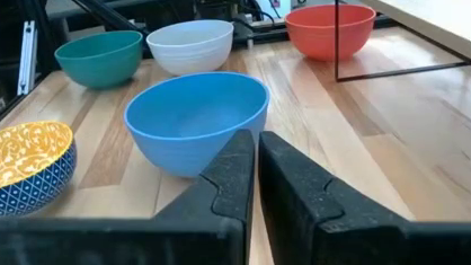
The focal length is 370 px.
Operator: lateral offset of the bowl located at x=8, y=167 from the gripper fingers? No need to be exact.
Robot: 23 centimeters to the left
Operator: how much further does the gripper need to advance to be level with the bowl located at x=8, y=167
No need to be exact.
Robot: about 23 centimeters
